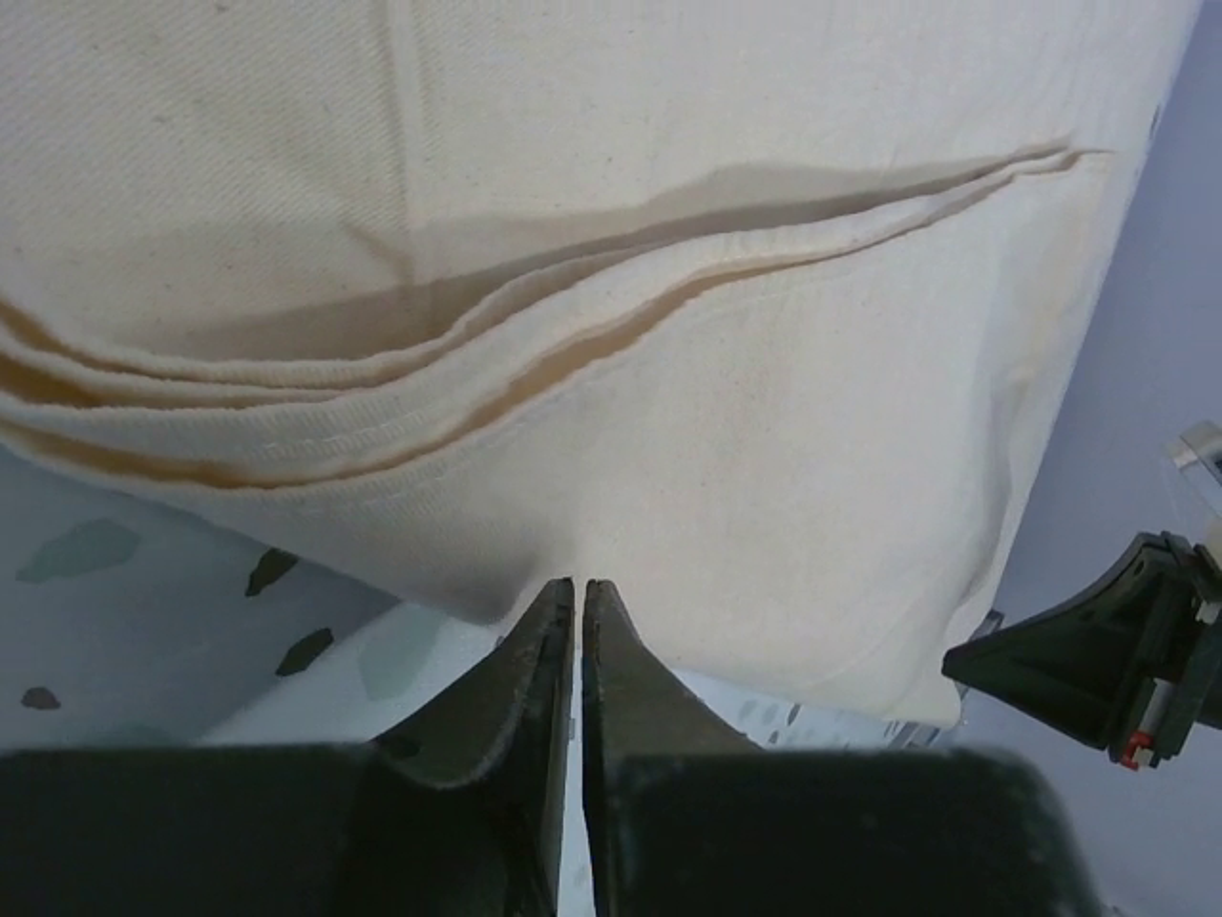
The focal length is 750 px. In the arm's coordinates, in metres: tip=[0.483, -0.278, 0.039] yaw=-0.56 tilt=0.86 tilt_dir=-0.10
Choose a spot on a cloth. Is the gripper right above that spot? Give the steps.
Cloth: at (472, 300)
Where the gripper would land: (527, 553)
Error right in the picture ≈ -0.006 m
Error up in the picture ≈ 0.055 m
Picture right, in the arm's axes = (cos(yaw), sin(yaw)) = (cos(-0.56), sin(-0.56)) = (0.847, -0.531)
Picture up, in the arm's axes = (-sin(yaw), cos(yaw)) = (0.531, 0.847)
Move = error right × picture right + error up × picture up = -0.006 × (0.847, -0.531) + 0.055 × (0.531, 0.847) = (0.024, 0.050) m
New position = tip + move = (0.483, -0.278) + (0.024, 0.050) = (0.507, -0.228) m
Distance to move = √(0.024² + 0.050²) = 0.055 m
Lined up (within 0.02 m)? 0.055 ≥ 0.02, so no
